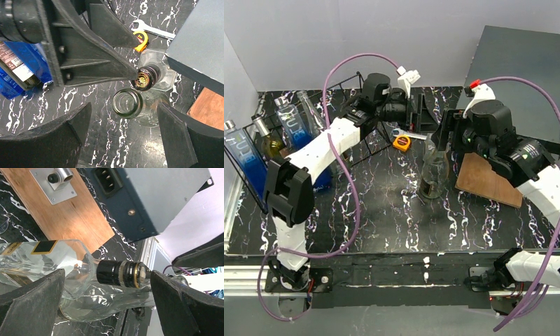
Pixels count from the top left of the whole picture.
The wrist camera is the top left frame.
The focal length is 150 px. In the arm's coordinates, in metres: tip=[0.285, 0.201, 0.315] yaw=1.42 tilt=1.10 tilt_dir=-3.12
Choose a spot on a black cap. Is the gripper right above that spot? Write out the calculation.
Black cap: at (146, 78)
Spot straight below the gripper: (124, 105)
Offset right in the picture ≈ 0.018 m
Offset up in the picture ≈ 0.031 m
Picture right, in the arm's axes = (cos(yaw), sin(yaw)) = (cos(1.42), sin(1.42)) = (0.150, 0.989)
Picture up, in the arm's axes = (-sin(yaw), cos(yaw)) = (-0.989, 0.150)
Move = offset right × picture right + offset up × picture up = 0.018 × (0.150, 0.989) + 0.031 × (-0.989, 0.150) = (-0.028, 0.022) m
Target = tip + move = (0.285, 0.201) + (-0.028, 0.022) = (0.257, 0.223) m
Length of the move = √((-0.028)² + 0.022²) = 0.036 m
Lined up (within 0.02 m)? 0.036 ≥ 0.02, so no
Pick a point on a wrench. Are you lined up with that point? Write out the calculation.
Wrench: at (154, 31)
Spot straight below the gripper: (124, 105)
Offset right in the picture ≈ 0.002 m
Offset up in the picture ≈ 0.242 m
Picture right, in the arm's axes = (cos(yaw), sin(yaw)) = (cos(1.42), sin(1.42)) = (0.150, 0.989)
Picture up, in the arm's axes = (-sin(yaw), cos(yaw)) = (-0.989, 0.150)
Move = offset right × picture right + offset up × picture up = 0.002 × (0.150, 0.989) + 0.242 × (-0.989, 0.150) = (-0.239, 0.038) m
Target = tip + move = (0.285, 0.201) + (-0.239, 0.038) = (0.046, 0.239) m
Length of the move = √((-0.239)² + 0.038²) = 0.242 m
Lined up (within 0.02 m)? 0.242 ≥ 0.02, so no
